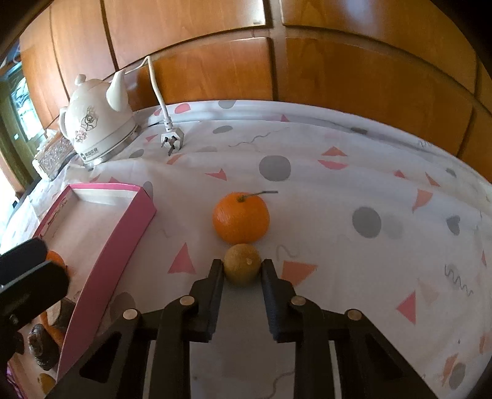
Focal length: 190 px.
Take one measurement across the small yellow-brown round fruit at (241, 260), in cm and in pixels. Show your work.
Real span ≈ 2.7 cm
Edges: (239, 244), (246, 286)
Span in the image = √((246 - 239)² + (286 - 244)²) = 43 px
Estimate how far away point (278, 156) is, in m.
0.171
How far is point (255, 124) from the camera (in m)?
0.257
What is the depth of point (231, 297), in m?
0.114
